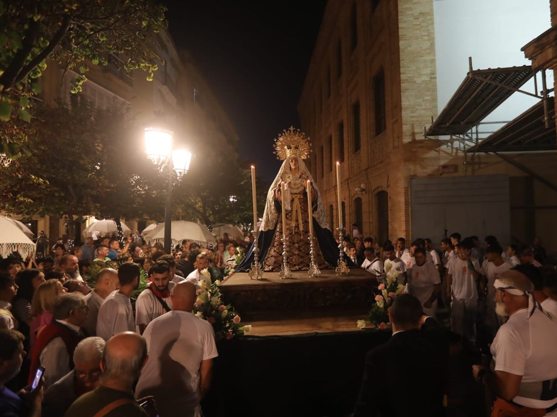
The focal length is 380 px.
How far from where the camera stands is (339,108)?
2188cm

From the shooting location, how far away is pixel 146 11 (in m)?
5.41

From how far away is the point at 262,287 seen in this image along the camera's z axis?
5.34 metres

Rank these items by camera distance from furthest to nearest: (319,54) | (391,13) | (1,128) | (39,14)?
(319,54)
(391,13)
(1,128)
(39,14)

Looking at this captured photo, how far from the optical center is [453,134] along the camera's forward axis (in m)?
11.6

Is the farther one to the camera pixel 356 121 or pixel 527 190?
pixel 356 121

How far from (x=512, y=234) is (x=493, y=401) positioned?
10.1 m

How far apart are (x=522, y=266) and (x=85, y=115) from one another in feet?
53.5

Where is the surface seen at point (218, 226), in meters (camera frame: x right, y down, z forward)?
(-3.61, 1.11, 23.15)

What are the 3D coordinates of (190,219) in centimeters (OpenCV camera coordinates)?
(-497, 63, 2196)

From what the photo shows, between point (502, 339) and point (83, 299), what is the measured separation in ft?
11.0

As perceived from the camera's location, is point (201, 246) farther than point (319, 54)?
No

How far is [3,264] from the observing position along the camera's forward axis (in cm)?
633

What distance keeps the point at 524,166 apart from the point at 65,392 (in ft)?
44.0

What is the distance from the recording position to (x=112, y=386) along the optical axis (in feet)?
6.83

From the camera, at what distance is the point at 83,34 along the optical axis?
211 inches

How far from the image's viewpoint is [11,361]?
7.41 ft

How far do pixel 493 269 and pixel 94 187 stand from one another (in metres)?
13.6

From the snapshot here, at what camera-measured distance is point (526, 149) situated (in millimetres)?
11469

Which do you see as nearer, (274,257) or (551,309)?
(551,309)

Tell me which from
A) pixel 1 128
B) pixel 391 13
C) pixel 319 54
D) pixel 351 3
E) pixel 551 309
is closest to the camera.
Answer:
pixel 551 309

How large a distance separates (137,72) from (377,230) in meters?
21.4

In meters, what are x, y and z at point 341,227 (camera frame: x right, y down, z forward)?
(0.97, 0.30, 5.78)
